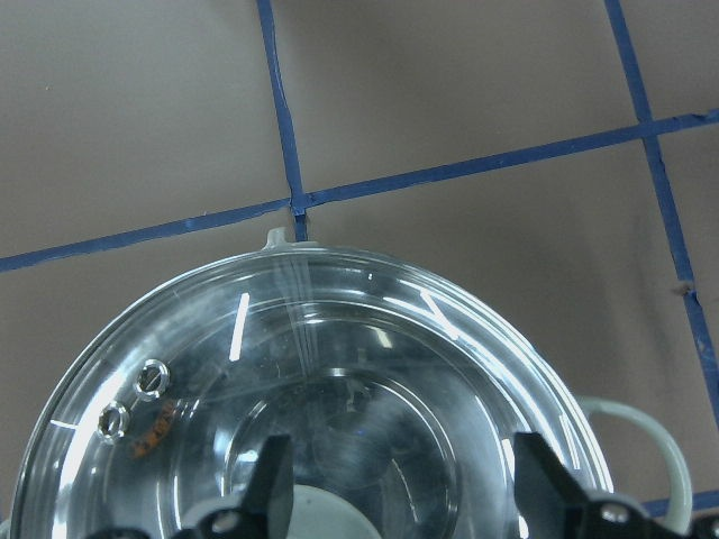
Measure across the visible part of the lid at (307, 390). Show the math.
Actual span: about 21.4 cm
Edges: (56, 390), (566, 390)
Span in pixels = 566 - 56 = 510 px
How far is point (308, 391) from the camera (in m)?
0.292
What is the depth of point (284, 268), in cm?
23.4
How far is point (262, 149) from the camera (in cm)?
36.6
